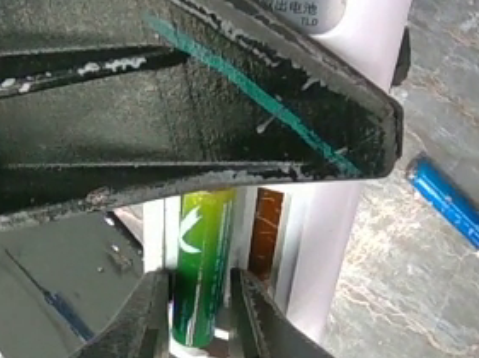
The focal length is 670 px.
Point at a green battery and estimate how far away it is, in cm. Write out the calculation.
Location: (207, 210)
Opposite edges: (177, 265), (226, 269)
Size in pixels = sqrt((226 - 177)^2 + (269 - 265)^2) = 49 px
True size ≈ 1.0 cm
Distance = focal length * true size / size in pixels = 670 * 1.0 / 49 = 13.7 cm
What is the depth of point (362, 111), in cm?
9.8
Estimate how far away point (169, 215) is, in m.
0.135
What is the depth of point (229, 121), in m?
0.104
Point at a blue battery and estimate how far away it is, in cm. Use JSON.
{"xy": [445, 198], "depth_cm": 26.5}
